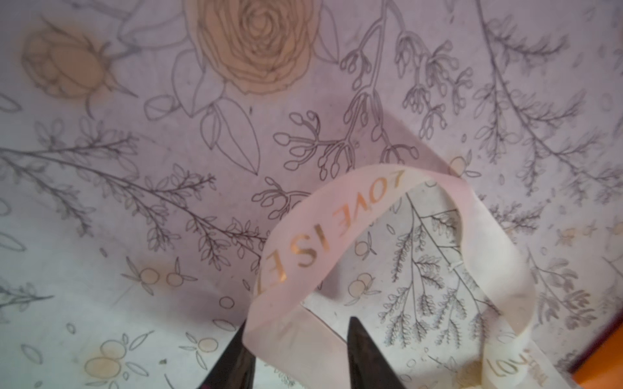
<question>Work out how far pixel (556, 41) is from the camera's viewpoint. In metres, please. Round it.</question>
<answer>The depth is 0.09 m.</answer>
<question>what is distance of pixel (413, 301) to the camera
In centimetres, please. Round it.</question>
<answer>Somewhere near 12 cm.</answer>
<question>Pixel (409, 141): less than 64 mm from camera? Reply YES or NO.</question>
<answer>NO</answer>
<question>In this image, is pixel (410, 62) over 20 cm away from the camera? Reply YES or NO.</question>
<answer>NO</answer>
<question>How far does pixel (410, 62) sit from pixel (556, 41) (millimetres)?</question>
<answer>It comes to 67 mm.</answer>
